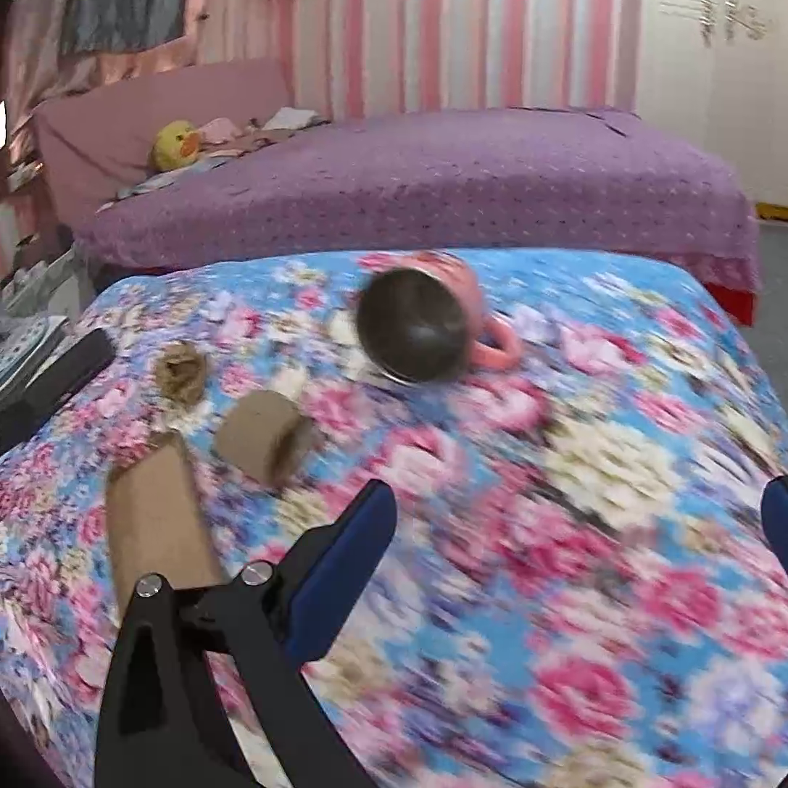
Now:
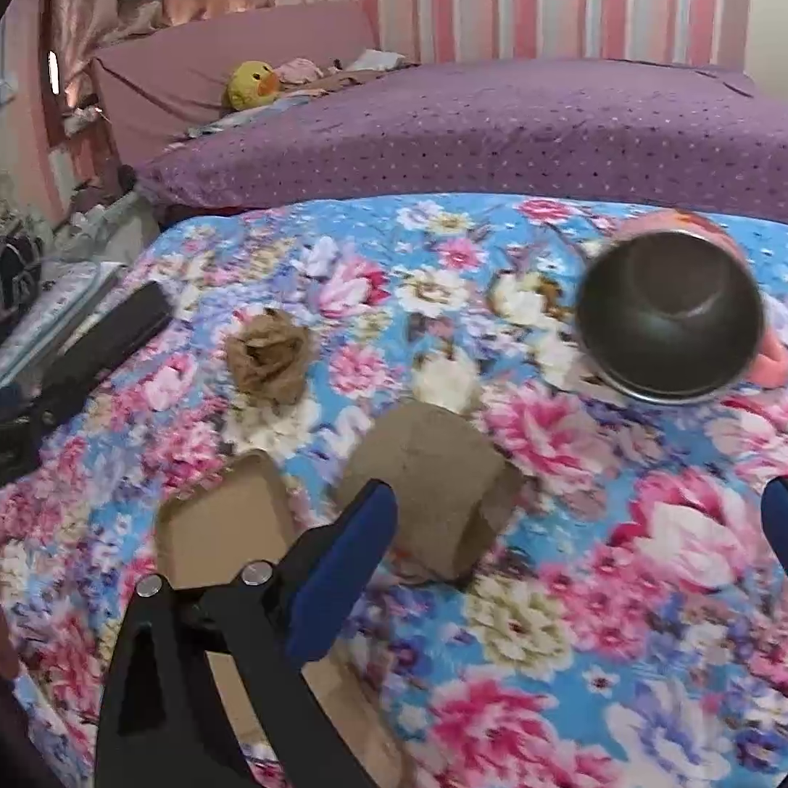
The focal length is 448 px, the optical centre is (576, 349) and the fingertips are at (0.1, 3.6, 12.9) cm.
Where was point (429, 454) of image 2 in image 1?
[253, 414]
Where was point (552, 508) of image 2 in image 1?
[333, 449]
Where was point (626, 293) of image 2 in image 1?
[379, 314]
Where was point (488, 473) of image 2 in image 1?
[286, 422]
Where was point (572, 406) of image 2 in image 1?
[357, 390]
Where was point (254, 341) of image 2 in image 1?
[171, 359]
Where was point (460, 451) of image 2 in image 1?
[274, 412]
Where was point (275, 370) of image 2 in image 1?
[185, 379]
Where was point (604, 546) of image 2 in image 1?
[358, 470]
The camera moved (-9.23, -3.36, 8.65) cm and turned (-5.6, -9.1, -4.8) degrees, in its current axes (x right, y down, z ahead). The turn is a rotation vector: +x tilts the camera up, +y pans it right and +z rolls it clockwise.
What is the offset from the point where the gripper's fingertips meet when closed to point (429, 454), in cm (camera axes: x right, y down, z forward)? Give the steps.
Match in image 1: (253, 414)
Lens distortion: large, but it mostly cancels out here
With the camera's turn undone = (253, 414) rotated by (5.6, 9.1, 4.8) degrees = (350, 344)
Parallax in y = 344 - 454 = -110 px
Pixels from centre = 344 - 349 = -5 px
Depth = (focal length × move down - pixels from centre × move ahead) / parallax = (448 × (-3.36) - (-5) × 8.65) / (-110) = (-1505.28 - (-43.25)) / (-110) = -1462.03 / (-110) = 13.3 cm
Right of the camera ≈ -4.6 cm
Down from the camera ≈ 3.3 cm
Offset = (right, down, depth) - fingertips = (-4.6, 3.3, 13.3) - (0.1, 3.6, 12.9) = (-4.7, -0.3, 0.4) cm
Between the fingers? maybe
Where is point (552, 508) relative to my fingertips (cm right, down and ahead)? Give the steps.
Match in image 1: (333, 449)
Lens distortion: too large to triangulate
Depth ≈ 15.3 cm
Right of the camera ≈ -0.9 cm
Down from the camera ≈ 5.7 cm
Offset = (right, down, depth) - fingertips = (-0.9, 5.7, 15.3) - (0.1, 3.6, 12.9) = (-1.0, 2.1, 2.4) cm
Between the fingers? no
